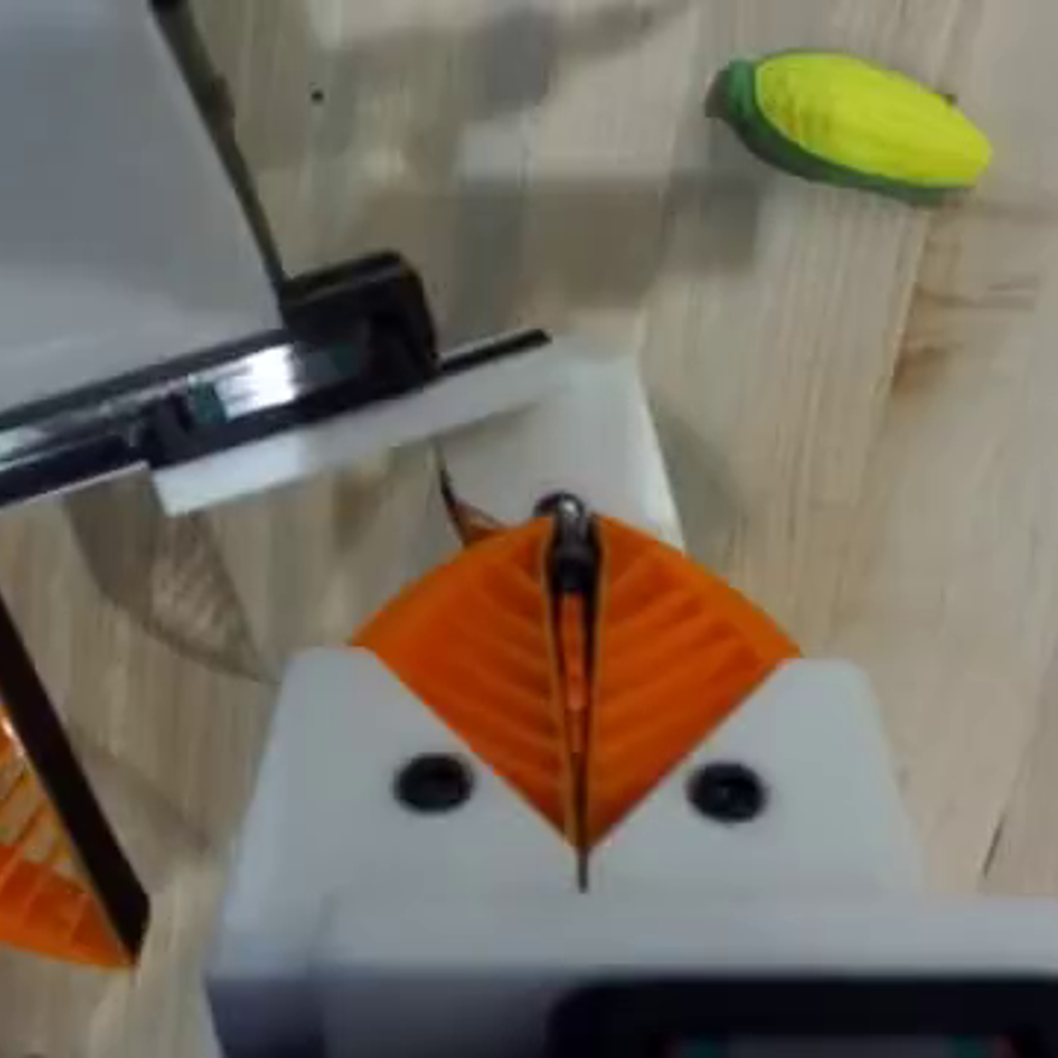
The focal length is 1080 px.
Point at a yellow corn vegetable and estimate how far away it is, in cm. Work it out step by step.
Location: (850, 124)
Endpoints: (717, 80), (985, 169)
Size in pixels = sqrt((985 - 717)**2 + (169 - 80)**2) = 282 px
Actual size ~ 9.0 cm
Distance = focal length * actual size / size in pixels = 1080 * 9.0 / 282 = 34.5 cm
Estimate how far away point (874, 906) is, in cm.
10.2
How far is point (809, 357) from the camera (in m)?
0.38
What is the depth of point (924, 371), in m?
0.38
